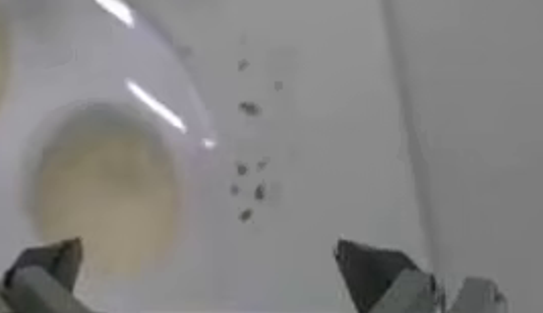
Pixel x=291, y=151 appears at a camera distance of 42.5 centimeters.
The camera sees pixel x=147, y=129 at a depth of 36.3 centimeters.
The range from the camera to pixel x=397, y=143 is 47.6 centimeters.
